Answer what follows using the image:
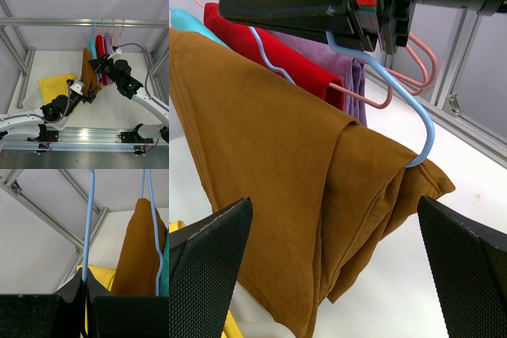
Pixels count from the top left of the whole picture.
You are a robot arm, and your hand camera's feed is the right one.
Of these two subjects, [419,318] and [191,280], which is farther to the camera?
[419,318]

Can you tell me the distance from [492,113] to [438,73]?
170 millimetres

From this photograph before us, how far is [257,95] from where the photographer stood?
0.200m

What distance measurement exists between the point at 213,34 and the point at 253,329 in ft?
1.160

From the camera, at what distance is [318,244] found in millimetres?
218

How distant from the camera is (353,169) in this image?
165mm

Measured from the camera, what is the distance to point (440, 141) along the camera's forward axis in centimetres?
66.8

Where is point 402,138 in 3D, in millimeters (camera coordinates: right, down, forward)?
(154, -74, 677)

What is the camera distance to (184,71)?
0.249m

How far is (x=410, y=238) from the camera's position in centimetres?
48.2

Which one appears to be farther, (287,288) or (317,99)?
(287,288)

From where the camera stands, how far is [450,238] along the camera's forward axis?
111 millimetres

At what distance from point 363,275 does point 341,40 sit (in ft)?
1.193

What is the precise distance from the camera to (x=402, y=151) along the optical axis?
0.153 m

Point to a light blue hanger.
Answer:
(411, 103)

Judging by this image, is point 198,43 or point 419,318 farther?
point 419,318

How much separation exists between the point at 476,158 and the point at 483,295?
60.5 cm

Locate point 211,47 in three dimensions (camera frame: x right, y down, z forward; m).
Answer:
(-0.107, -0.102, 0.238)
